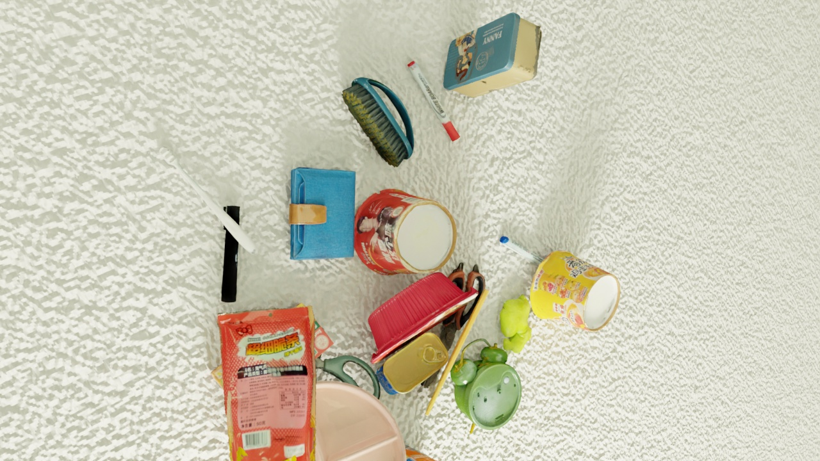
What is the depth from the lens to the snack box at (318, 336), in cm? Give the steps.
Edges: (216, 381), (312, 306)
Physical size across the line of sight: about 17.1 cm
Apparent size = sqrt((312 - 216)^2 + (381 - 306)^2) = 122 px
Focal length: about 590 px
Depth = focal length * physical size / apparent size = 590 * 17.1 / 122 = 82.7 cm
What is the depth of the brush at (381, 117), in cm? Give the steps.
Edges: (356, 78), (410, 156)
Physical size across the line of sight: about 14.3 cm
Apparent size = sqrt((410 - 356)^2 + (156 - 78)^2) = 95 px
Depth = focal length * physical size / apparent size = 590 * 14.3 / 95 = 88.8 cm
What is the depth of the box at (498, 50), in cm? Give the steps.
Edges: (444, 71), (541, 39)
Physical size across the line of sight: about 15.6 cm
Apparent size = sqrt((541 - 444)^2 + (71 - 39)^2) = 102 px
Depth = focal length * physical size / apparent size = 590 * 15.6 / 102 = 90.2 cm
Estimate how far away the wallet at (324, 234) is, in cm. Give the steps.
Edges: (323, 169), (323, 259)
Physical size across the line of sight: about 13.1 cm
Apparent size = 259 - 169 = 90 px
Depth = focal length * physical size / apparent size = 590 * 13.1 / 90 = 85.9 cm
